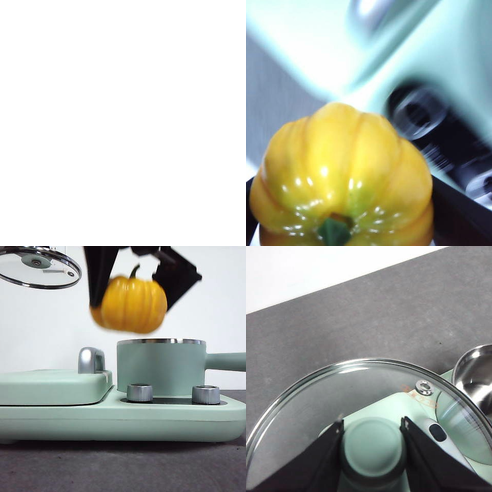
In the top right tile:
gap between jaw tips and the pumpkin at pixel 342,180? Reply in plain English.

I estimate 4.8 centimeters.

